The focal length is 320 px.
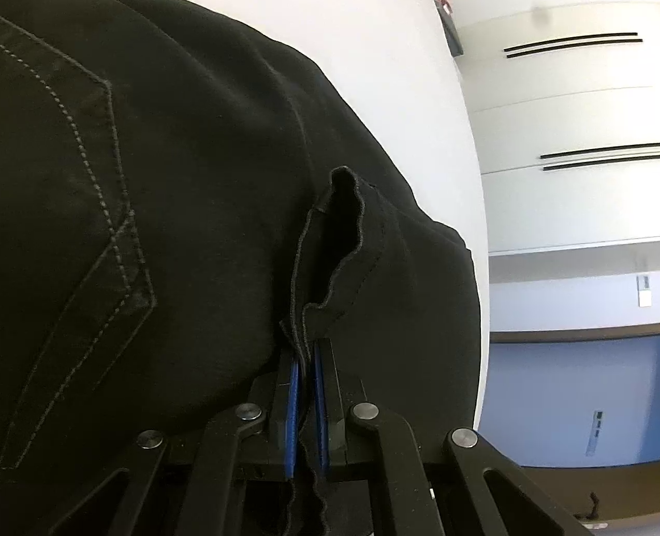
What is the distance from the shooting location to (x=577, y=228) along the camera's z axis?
124.3 centimetres

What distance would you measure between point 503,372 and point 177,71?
2.15m

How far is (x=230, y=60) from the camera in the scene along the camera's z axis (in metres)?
0.12

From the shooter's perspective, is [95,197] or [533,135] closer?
[95,197]

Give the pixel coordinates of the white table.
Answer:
[367, 37]

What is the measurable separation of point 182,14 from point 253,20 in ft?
0.21

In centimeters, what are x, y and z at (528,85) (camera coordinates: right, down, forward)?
(118.7, -106.8, 138.4)

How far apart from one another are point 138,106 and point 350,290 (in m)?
0.11

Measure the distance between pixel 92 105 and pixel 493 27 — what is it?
7.860ft

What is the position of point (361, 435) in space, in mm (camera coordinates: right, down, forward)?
(8, 41, 72)

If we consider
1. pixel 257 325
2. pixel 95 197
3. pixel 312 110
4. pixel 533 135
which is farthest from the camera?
pixel 533 135

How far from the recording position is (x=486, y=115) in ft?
5.09

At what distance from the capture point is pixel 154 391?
0.270ft

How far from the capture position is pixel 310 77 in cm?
16.0

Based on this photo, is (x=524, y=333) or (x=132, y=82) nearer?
(x=132, y=82)

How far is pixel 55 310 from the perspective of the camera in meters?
0.06

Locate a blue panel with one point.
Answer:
[600, 388]

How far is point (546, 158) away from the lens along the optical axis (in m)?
1.34

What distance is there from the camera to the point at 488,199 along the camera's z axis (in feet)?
5.08
